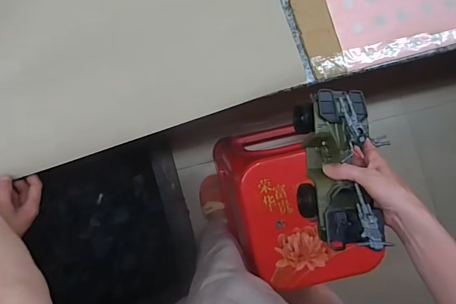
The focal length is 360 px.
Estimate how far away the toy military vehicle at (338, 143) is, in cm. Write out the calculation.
Edges: (322, 89), (346, 247)
True span ~ 20.8 cm
Span in the image = sqrt((346 - 322)**2 + (247 - 89)**2) = 160 px
Depth = focal length * true span / span in the image = 360 * 20.8 / 160 = 46.8 cm
